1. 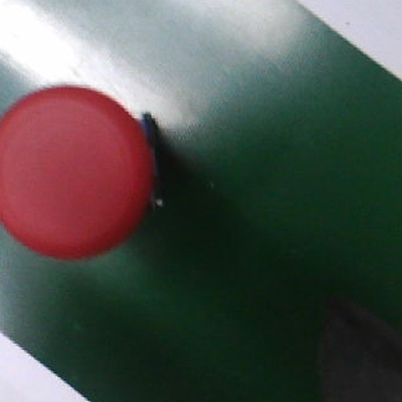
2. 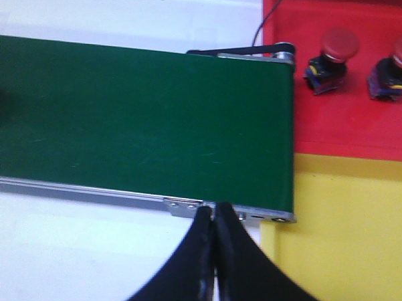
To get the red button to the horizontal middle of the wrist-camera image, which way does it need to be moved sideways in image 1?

Right

